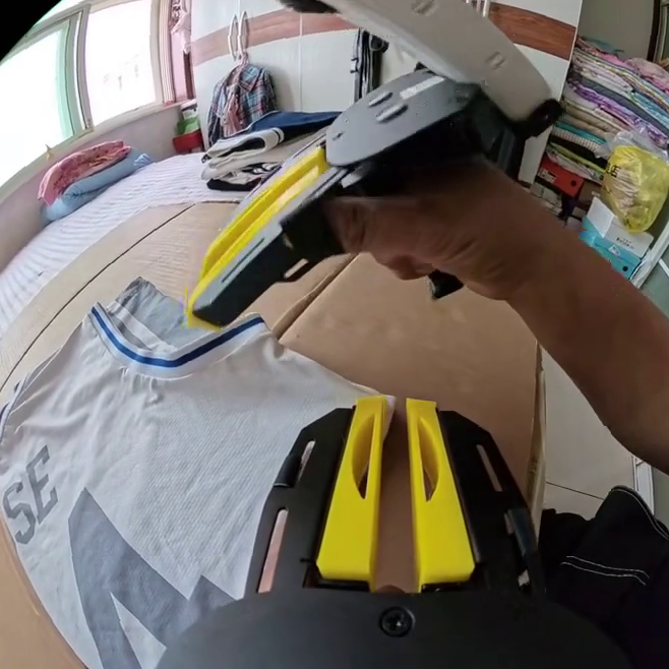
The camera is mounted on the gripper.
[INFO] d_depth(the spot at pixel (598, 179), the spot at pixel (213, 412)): 117.6cm
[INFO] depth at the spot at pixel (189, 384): 31.6cm
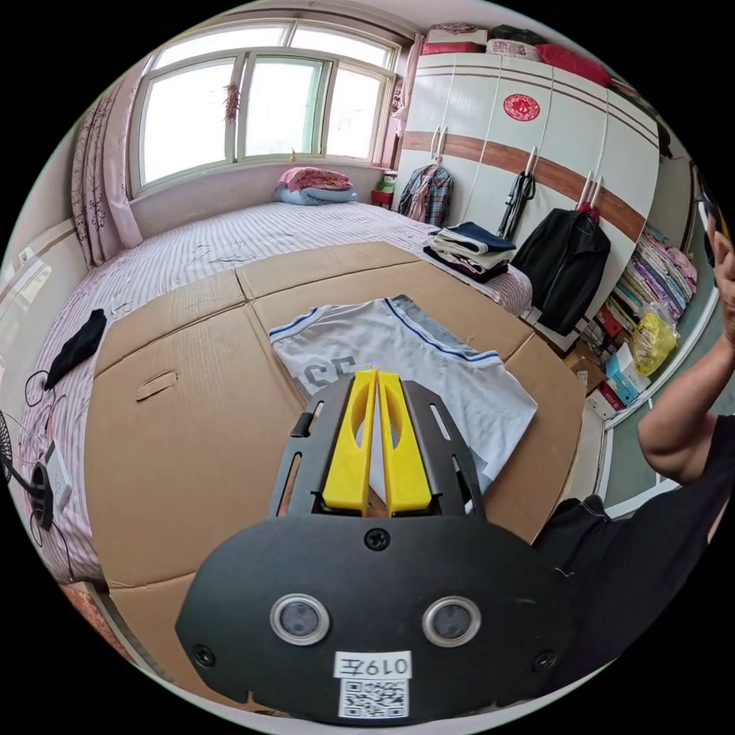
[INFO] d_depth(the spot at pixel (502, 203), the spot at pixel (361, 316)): 113.6cm
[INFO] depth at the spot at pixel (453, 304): 76.1cm
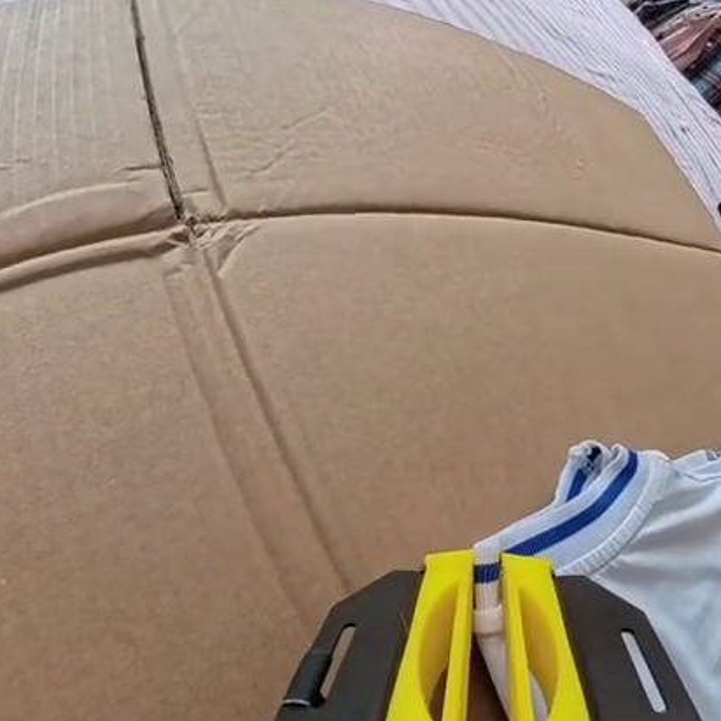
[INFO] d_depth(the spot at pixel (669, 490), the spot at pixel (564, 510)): 4.2cm
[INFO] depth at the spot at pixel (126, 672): 16.8cm
